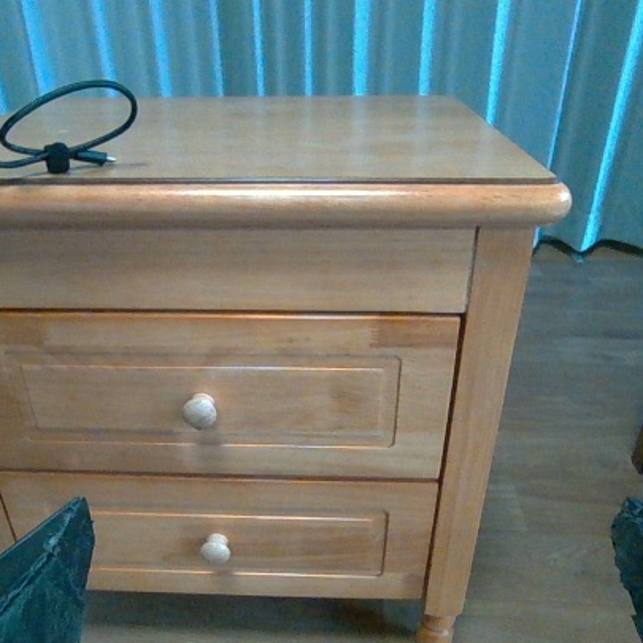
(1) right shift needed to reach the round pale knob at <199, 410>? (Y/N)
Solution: N.
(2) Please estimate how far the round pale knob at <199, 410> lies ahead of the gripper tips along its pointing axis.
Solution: 306 mm.
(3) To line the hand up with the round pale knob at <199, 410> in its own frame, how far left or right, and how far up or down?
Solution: Left 75 mm and down 184 mm.
